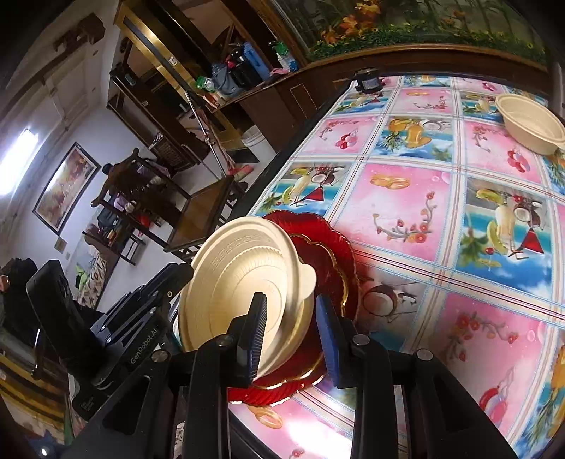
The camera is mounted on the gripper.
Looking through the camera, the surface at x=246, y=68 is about 1.215 meters away.
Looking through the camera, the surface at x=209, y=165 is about 2.953 meters away.
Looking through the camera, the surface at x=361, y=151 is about 0.307 meters away.
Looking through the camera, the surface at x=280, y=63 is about 1.103 meters away.
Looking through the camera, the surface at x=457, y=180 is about 0.196 meters away.
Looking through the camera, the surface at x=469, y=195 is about 0.180 meters away.
